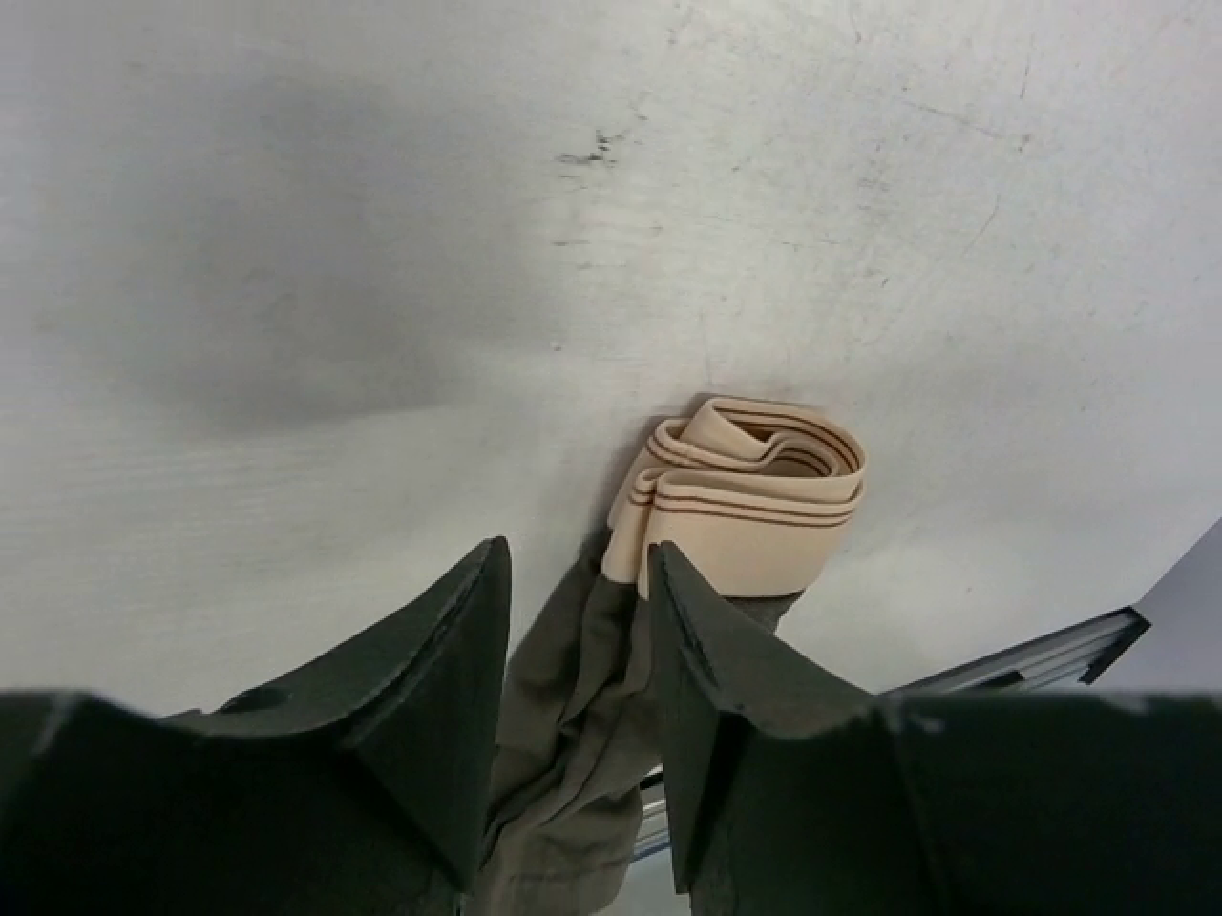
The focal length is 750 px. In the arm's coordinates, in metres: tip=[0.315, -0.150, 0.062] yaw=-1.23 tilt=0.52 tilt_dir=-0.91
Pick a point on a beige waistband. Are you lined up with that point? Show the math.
Beige waistband: at (753, 485)
Going straight down, the gripper lands at: (491, 416)
Error right in the image ≈ 0.063 m
Error up in the image ≈ -0.030 m
Image right, in the arm's axes = (cos(yaw), sin(yaw)) = (cos(-1.23), sin(-1.23)) = (0.334, -0.942)
Image up, in the arm's axes = (-sin(yaw), cos(yaw)) = (0.942, 0.334)
Move = error right × image right + error up × image up = 0.063 × (0.334, -0.942) + (-0.030) × (0.942, 0.334) = (-0.007, -0.069) m
New position = tip + move = (0.315, -0.150) + (-0.007, -0.069) = (0.308, -0.219) m
Length of the move = √((-0.007)² + (-0.069)²) = 0.069 m
Lined up (within 0.02 m)? 0.069 ≥ 0.02, so no
